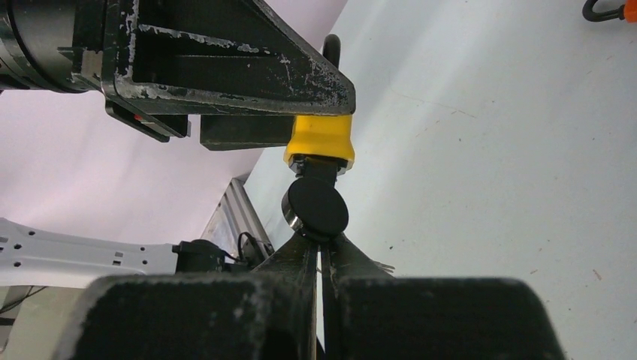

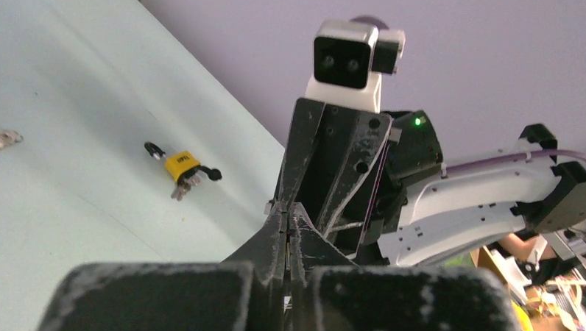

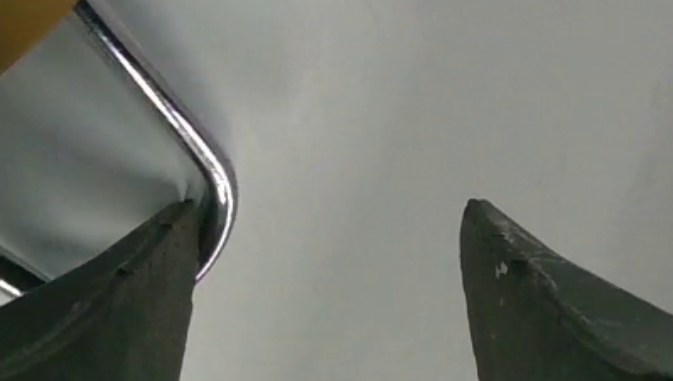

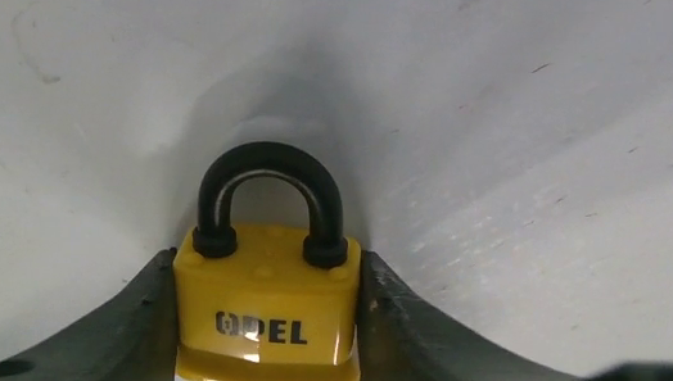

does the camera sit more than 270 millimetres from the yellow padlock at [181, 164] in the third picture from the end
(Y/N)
Y.
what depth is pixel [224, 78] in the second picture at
The depth is 813 millimetres.
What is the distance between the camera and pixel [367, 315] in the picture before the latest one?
It's roughly 208 millimetres from the lens.
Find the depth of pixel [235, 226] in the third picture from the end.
Approximately 534 millimetres.
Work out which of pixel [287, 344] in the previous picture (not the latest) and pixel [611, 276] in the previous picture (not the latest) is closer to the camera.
Pixel [287, 344] in the previous picture (not the latest) sits closer.
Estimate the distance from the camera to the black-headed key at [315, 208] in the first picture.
It's about 114 millimetres away.
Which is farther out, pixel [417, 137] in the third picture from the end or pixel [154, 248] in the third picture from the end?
The farther one is pixel [154, 248] in the third picture from the end.
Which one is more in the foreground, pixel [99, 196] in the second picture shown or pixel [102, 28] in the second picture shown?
Pixel [99, 196] in the second picture shown sits closer.
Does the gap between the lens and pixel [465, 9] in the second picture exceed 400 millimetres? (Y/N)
Y.
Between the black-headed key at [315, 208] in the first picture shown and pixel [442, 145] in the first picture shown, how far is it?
Around 269 millimetres, point to point.
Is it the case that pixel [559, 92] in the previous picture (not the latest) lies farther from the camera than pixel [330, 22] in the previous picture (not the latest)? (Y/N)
Y.
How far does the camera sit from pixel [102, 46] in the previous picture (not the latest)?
It's 121 millimetres away.
